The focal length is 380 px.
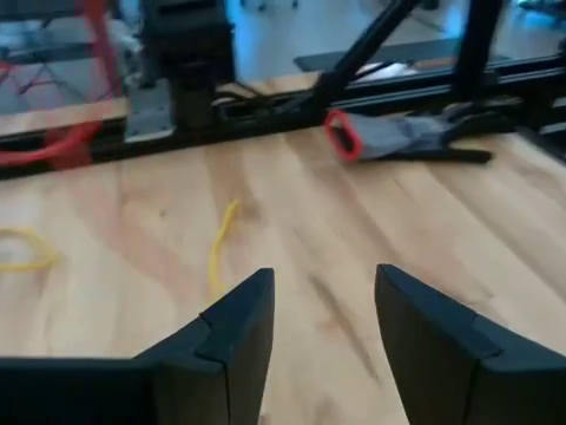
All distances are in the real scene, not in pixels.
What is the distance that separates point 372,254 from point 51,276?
0.26 meters

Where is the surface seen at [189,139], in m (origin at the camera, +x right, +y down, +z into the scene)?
(-0.108, -0.084, 0.445)

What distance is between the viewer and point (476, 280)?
0.28m

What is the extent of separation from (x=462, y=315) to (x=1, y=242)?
1.265 feet

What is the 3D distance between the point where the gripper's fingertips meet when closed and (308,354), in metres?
0.15

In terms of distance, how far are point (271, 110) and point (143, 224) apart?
0.21 m

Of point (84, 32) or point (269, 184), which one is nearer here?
point (269, 184)

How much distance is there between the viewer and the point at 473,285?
27.9cm

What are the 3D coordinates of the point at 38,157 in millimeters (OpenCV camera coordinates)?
(-265, -59, 420)

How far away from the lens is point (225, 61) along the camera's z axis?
16.53 inches

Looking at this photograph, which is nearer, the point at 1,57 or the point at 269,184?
the point at 269,184

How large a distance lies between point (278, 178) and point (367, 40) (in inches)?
7.67

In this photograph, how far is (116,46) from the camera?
178.8 cm

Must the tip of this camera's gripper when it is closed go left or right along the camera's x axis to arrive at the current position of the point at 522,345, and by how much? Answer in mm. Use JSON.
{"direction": "right", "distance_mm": 25}

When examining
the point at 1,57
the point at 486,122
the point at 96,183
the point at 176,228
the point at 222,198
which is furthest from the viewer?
the point at 1,57

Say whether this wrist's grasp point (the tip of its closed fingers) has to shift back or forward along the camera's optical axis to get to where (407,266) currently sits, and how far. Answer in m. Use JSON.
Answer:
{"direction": "forward", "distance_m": 0.187}

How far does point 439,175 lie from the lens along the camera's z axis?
0.39 m

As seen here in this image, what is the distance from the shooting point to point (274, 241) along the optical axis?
324mm

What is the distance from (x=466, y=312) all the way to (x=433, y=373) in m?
0.01

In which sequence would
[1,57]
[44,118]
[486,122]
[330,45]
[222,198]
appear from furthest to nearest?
[330,45] > [1,57] > [44,118] > [486,122] > [222,198]

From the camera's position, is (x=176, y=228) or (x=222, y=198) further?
(x=222, y=198)

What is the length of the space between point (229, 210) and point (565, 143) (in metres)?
0.55

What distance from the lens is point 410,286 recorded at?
0.09m

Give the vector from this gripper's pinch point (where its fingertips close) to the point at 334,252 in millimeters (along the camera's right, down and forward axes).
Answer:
(29, 12, 202)

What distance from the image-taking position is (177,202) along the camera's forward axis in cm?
37.0

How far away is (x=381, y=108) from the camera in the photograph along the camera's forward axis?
0.48 m

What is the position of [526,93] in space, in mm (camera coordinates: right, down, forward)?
(344, -167, 525)
